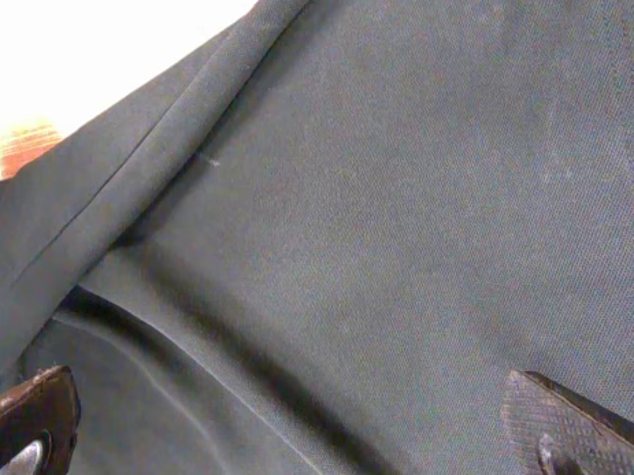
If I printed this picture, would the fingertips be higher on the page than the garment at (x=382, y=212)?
nope

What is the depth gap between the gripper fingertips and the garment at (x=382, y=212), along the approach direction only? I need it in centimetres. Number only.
9.3

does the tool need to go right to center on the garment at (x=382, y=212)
yep

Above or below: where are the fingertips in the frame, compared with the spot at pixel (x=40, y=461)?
above

